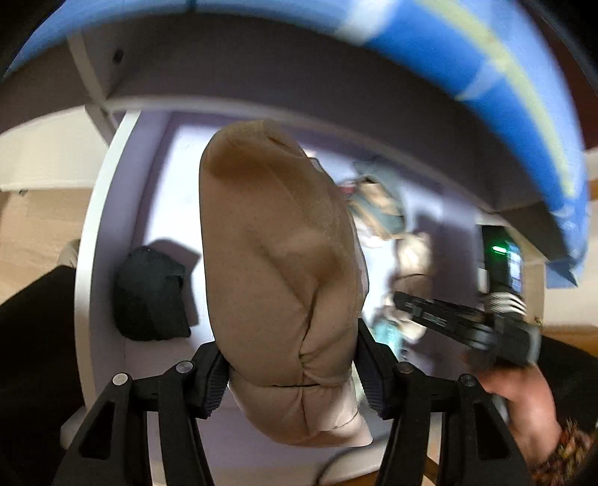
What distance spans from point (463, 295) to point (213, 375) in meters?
0.33

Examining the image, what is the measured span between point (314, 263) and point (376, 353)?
4.7cm

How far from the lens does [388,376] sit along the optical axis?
7.3cm

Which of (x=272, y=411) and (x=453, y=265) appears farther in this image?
(x=453, y=265)

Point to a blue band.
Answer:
(467,49)

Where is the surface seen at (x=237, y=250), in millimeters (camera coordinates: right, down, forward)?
(-21, -3, 80)

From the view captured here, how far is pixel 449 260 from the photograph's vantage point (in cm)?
29.2

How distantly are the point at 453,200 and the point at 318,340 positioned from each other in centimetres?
33.0

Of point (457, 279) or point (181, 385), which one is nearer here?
point (181, 385)

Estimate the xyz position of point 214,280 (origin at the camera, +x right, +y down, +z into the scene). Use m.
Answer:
(-0.030, 0.008, 0.083)

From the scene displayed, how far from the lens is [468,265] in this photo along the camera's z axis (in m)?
0.26

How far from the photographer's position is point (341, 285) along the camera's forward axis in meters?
0.08

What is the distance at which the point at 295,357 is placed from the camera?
0.08 meters

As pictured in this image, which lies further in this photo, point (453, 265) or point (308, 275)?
point (453, 265)

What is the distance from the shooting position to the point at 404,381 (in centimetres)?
6.6

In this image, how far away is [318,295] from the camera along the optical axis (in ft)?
0.27

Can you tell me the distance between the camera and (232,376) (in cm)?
9.2

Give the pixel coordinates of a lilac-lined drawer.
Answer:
(123, 209)
